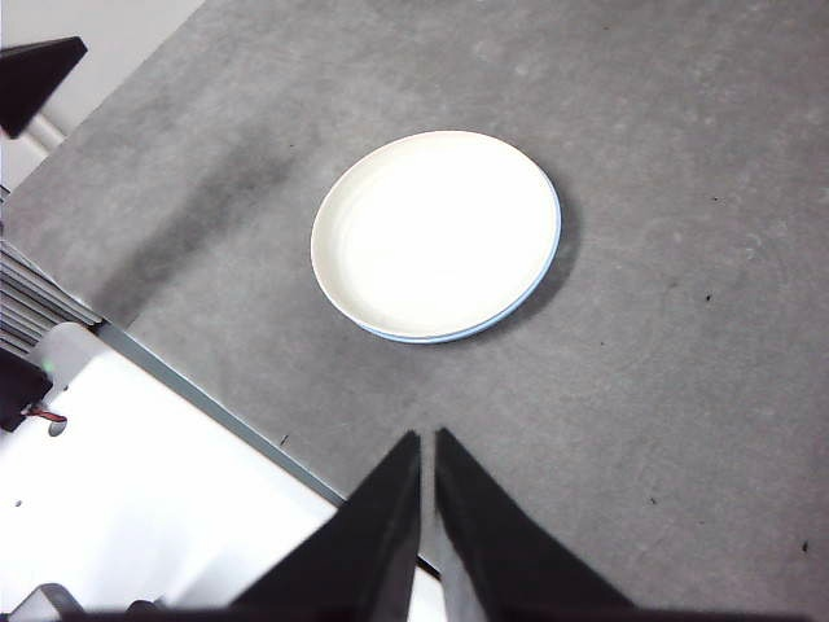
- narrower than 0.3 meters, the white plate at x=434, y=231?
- Yes.
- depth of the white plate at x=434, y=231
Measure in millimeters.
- About 497 millimeters.
